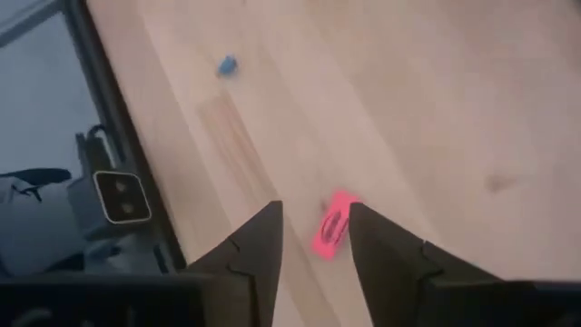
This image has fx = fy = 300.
In the wrist camera view, aligning the jaws with the tiny blue binder clip near [227, 64] takes a move of 6.5 cm to the left and 4.5 cm up.
Horizontally, the pink clip near [331, 223] is offset from the gripper to the right.
The estimated depth of the tiny blue binder clip near [227, 64] from the camera is 25.7 cm.
Counting only the direction the gripper points, the pink clip near [331, 223] is ahead of the jaw tips by 9.7 cm.
